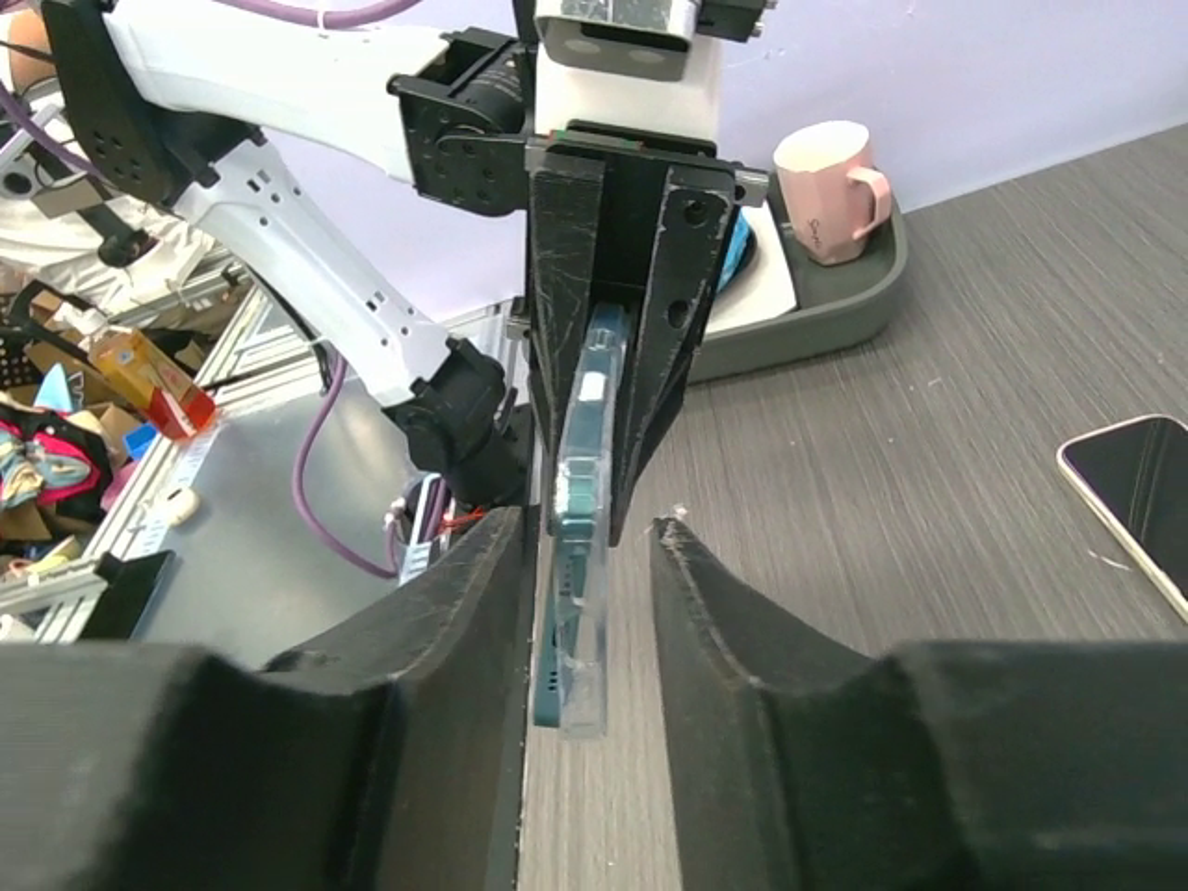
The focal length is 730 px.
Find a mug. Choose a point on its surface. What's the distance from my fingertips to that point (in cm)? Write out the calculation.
Where the fingertips would meet: pixel (583, 532), depth ≈ 14.9 cm
Mug: pixel (836, 190), depth ≈ 62.9 cm
Ahead = object depth − fingertip depth = 62.9 − 14.9 = 48.0 cm
Right of the fingertips ≈ 21.1 cm
Down from the fingertips ≈ -23.9 cm
Total distance = √(ahead² + right² + down²) = √(48.0² + 21.1² + (-23.9)²) = 57.6 cm
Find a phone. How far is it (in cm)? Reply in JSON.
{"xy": [1127, 468], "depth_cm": 44.4}
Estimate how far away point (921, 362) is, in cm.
58.0
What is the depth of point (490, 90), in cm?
32.3
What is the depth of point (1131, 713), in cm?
3.2
